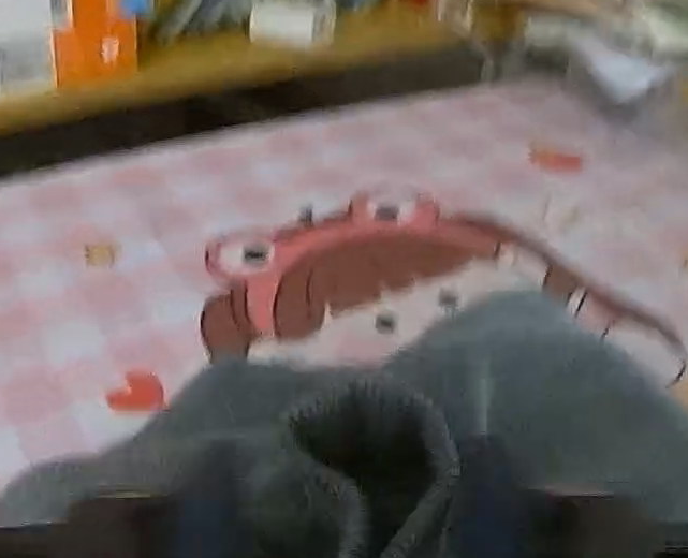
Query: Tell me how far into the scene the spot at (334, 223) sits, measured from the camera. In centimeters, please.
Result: 44.1
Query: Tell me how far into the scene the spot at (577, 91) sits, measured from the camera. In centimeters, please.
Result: 63.7
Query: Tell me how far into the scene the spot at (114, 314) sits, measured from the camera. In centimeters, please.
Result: 36.4
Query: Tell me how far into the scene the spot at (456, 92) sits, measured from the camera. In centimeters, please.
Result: 61.1
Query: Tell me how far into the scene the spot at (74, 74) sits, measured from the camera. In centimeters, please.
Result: 48.4
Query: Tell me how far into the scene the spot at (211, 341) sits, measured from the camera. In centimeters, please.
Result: 35.2
